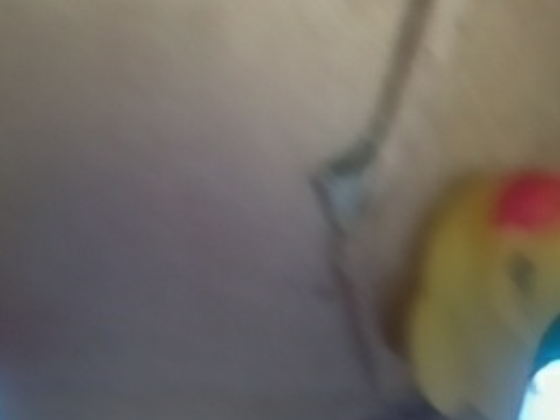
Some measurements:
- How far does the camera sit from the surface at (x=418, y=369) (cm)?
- 8.5 centimeters
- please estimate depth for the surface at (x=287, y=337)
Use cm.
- 9.4 centimeters
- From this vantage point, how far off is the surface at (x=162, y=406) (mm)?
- 92 millimeters
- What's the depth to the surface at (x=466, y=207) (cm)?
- 8.3 centimeters
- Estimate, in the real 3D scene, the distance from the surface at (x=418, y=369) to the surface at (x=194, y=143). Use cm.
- 3.7 centimeters
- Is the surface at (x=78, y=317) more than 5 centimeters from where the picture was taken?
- yes
